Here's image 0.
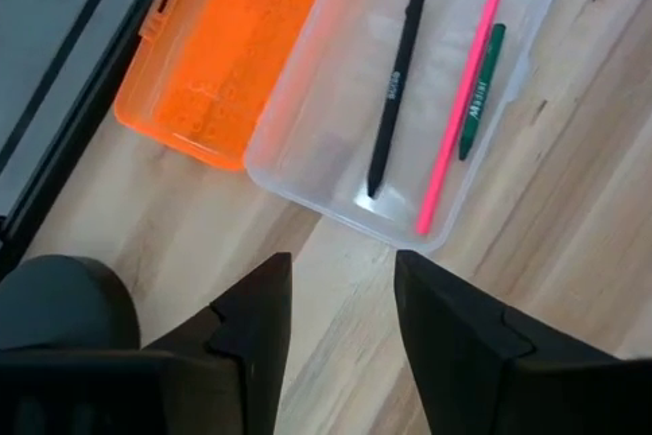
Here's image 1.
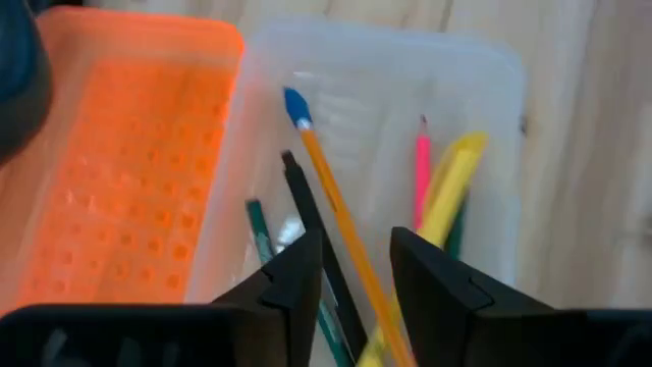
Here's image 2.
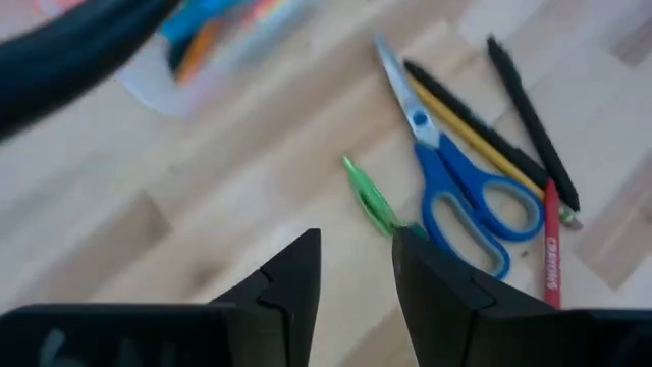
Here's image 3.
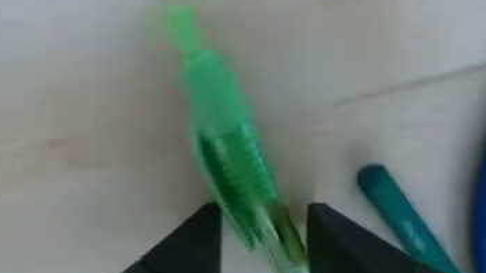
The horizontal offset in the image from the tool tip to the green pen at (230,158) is 9 millimetres to the left.
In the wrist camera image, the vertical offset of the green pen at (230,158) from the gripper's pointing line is 21 millimetres up.
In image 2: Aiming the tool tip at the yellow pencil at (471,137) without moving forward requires 91 millimetres to the right and 9 millimetres up.
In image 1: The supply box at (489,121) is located 117 millimetres from the end effector's fingertips.
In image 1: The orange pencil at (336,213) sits 64 millimetres from the gripper's fingertips.
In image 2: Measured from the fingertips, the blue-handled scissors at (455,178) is 141 millimetres away.
